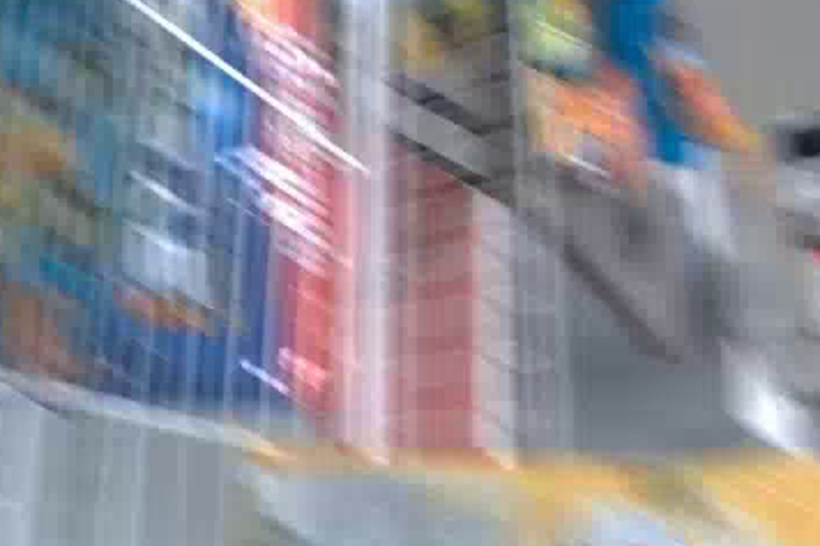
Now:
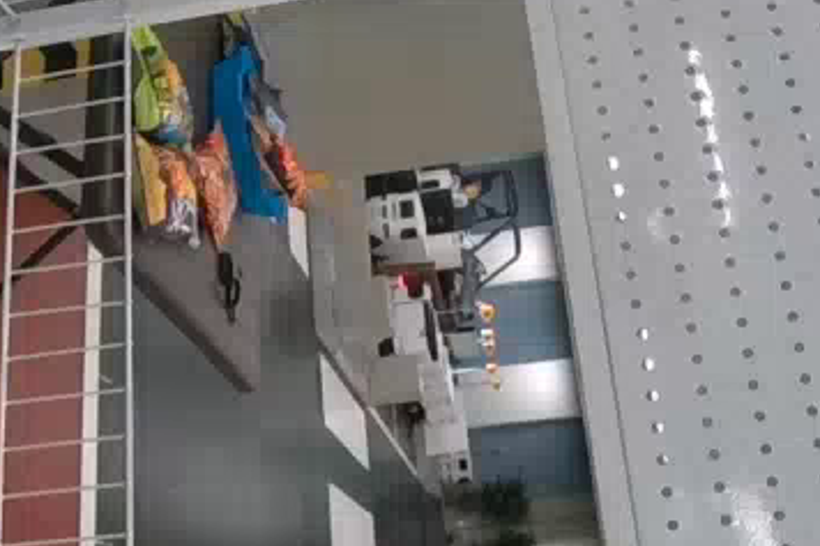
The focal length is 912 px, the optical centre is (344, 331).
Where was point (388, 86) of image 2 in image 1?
[814, 7]
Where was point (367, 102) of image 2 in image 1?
[788, 31]
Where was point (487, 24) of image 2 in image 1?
out of view
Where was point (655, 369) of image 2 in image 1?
out of view
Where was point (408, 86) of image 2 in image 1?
out of view
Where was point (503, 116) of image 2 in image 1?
out of view
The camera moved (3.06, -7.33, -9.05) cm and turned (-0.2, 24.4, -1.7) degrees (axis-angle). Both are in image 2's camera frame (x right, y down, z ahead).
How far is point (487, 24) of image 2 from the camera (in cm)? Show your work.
In image 1: out of view, so can't triangulate
Depth ≈ 211.0 cm
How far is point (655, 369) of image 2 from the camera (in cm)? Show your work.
In image 1: out of view, so can't triangulate
Depth ≈ 45.6 cm
